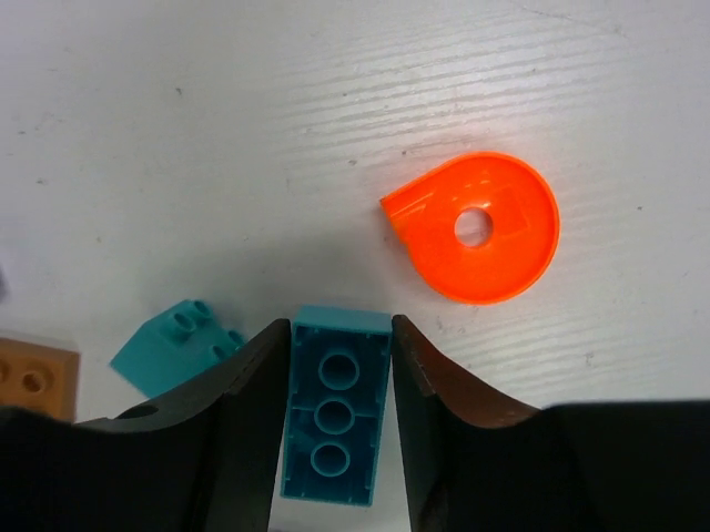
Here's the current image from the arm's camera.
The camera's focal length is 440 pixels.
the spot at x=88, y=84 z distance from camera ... 14.8 cm
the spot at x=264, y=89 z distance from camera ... 14.7 cm
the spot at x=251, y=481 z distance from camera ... 8.8 cm
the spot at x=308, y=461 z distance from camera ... 14.4 cm
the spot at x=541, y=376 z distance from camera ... 16.2 cm
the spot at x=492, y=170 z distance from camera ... 13.3 cm
